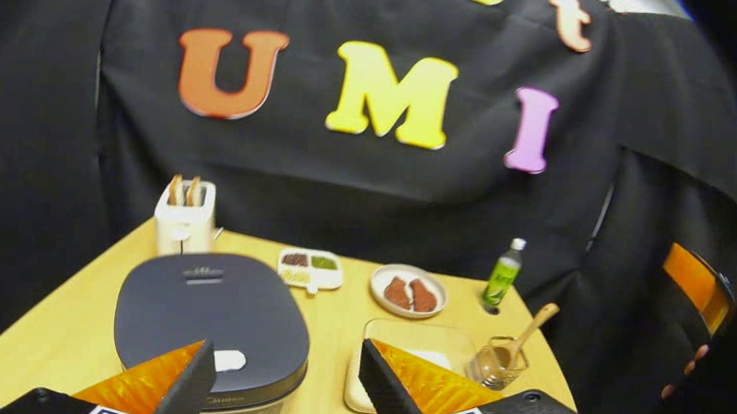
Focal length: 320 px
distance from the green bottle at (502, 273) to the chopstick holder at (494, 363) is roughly 0.30 meters
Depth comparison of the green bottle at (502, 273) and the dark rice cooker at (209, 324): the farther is the green bottle.
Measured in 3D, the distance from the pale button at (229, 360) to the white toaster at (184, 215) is 0.38 meters.
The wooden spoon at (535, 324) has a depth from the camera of 0.43 meters.
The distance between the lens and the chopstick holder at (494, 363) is 0.41 meters.
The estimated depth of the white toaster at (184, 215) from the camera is 0.50 meters.
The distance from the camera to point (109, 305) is 0.39 meters.
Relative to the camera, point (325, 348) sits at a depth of 0.47 meters.
